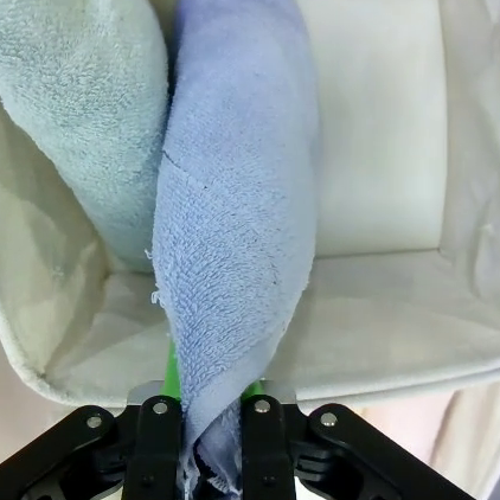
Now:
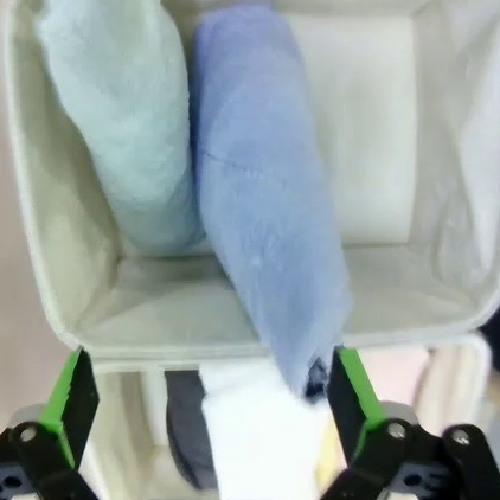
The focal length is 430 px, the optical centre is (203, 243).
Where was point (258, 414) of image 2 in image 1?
hidden
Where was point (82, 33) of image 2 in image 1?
out of view
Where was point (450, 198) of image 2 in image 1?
[488, 200]
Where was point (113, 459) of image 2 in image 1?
hidden
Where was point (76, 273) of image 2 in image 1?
[45, 303]
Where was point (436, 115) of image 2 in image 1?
[470, 100]
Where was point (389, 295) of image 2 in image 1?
[417, 318]
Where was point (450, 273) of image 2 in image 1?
[488, 288]
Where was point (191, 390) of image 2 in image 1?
hidden
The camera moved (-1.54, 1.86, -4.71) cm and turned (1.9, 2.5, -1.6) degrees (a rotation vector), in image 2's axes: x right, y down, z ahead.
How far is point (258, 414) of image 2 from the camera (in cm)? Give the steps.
In image 1: hidden, so can't triangulate
Estimated depth ≈ 26.8 cm
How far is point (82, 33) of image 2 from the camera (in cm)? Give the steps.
In image 1: out of view, so can't triangulate
Estimated depth ≈ 14.3 cm
